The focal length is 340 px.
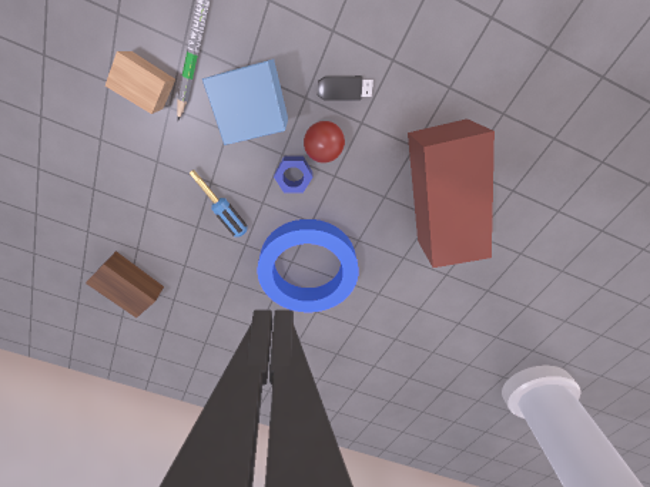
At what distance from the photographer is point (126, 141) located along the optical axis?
1.006 ft

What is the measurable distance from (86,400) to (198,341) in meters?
0.278

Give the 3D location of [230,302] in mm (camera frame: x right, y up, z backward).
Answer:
(-119, -74, -413)

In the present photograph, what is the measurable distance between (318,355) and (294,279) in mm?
129

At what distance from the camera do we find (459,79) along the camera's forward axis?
0.297m

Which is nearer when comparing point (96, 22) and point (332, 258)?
point (96, 22)

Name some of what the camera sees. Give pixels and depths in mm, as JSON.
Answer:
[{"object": "pencil", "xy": [200, 19], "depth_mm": 253}, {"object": "block", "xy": [247, 101], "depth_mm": 248}, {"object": "screwdriver", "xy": [223, 210], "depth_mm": 329}, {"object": "nut", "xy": [292, 184], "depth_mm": 329}, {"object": "ball", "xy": [324, 141], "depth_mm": 282}, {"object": "plug", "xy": [344, 87], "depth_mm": 287}]

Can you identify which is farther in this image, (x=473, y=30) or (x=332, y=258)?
(x=332, y=258)

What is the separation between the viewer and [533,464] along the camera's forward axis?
2.004ft

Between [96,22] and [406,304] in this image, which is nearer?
[96,22]

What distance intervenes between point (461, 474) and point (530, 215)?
1.627ft

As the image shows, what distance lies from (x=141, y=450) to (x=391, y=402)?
0.396 metres

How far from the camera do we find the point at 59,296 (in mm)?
398

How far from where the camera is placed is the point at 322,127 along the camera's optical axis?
0.283 meters

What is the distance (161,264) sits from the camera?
38.0cm

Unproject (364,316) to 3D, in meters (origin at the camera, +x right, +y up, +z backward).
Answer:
(0.047, -0.091, -0.433)

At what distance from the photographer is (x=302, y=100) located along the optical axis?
0.298 m

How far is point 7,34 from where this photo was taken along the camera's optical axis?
0.255m
